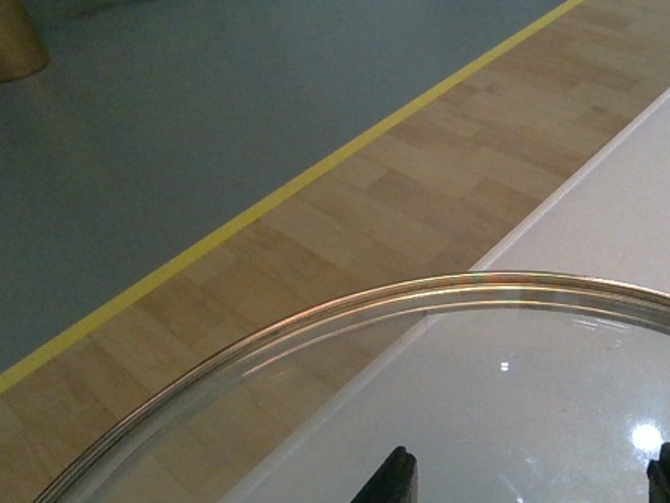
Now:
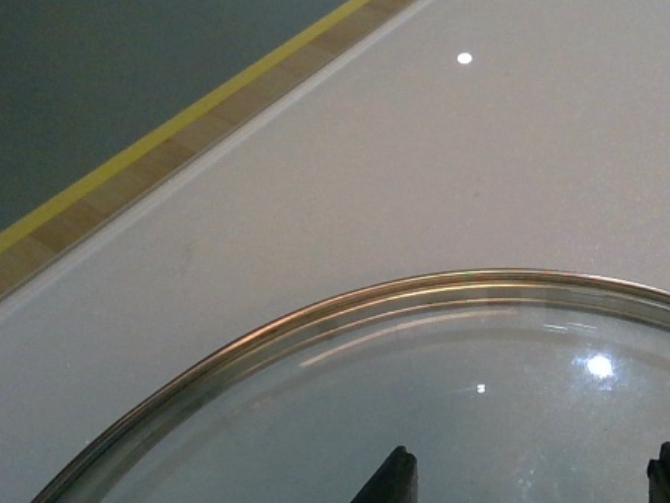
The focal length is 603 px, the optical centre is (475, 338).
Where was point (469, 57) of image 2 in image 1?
hidden
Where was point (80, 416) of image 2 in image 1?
out of view
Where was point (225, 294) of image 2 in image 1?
hidden
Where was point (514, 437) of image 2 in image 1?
out of view
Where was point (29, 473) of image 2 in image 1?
out of view
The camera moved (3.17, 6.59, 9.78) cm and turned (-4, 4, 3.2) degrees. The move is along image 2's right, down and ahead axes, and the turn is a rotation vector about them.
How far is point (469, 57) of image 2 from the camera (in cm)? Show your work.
Same point in image 1: hidden, so can't triangulate
Depth ≈ 26.8 cm
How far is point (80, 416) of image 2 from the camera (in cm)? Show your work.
Same point in image 1: out of view, so can't triangulate
Depth ≈ 16.6 cm
